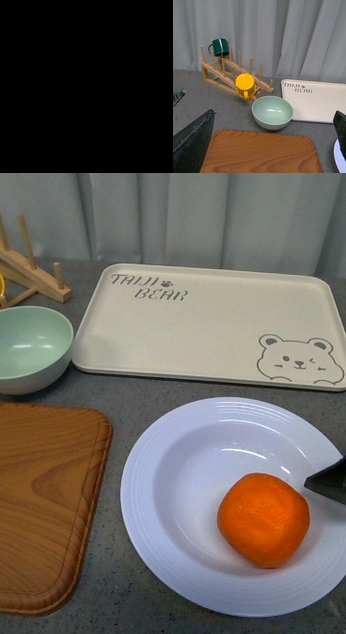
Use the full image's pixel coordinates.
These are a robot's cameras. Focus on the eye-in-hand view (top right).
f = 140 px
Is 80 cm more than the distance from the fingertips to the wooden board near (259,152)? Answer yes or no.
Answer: Yes.
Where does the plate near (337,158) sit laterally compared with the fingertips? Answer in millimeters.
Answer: Roughly 190 mm right for the plate near (337,158).
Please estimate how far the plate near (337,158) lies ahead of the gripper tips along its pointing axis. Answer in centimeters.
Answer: Roughly 14.8 cm ahead of the tips.
